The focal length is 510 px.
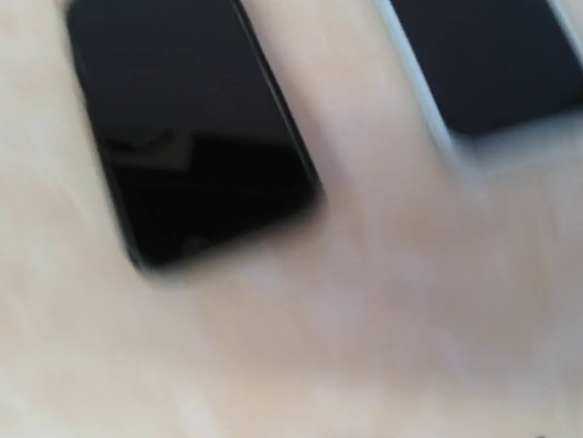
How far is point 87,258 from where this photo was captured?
7.58 inches

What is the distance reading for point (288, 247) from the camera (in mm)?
191

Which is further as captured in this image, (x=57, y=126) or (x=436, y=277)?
(x=57, y=126)

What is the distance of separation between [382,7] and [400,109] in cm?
4.7

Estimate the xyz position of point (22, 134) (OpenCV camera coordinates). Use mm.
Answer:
(-119, -37, 208)

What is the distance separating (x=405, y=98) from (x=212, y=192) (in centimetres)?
8.8

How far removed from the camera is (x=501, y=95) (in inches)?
7.46

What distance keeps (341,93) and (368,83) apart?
0.01 m

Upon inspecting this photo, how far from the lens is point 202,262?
189mm

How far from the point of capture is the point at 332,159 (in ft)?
0.65

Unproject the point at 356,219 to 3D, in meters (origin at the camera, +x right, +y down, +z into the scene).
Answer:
(0.025, 0.000, 0.192)

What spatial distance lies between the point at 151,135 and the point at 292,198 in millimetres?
61

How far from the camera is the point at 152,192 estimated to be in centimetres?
18.9

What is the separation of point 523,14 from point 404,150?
8.2 centimetres

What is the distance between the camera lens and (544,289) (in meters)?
0.18

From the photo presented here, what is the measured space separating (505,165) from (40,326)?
7.70 inches

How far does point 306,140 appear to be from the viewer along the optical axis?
0.20 m

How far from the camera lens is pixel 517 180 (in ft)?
0.64

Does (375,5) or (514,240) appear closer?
(514,240)

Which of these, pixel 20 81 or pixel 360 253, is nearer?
pixel 360 253

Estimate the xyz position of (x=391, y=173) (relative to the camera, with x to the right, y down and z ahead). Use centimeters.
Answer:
(3.9, -1.8, 19.6)
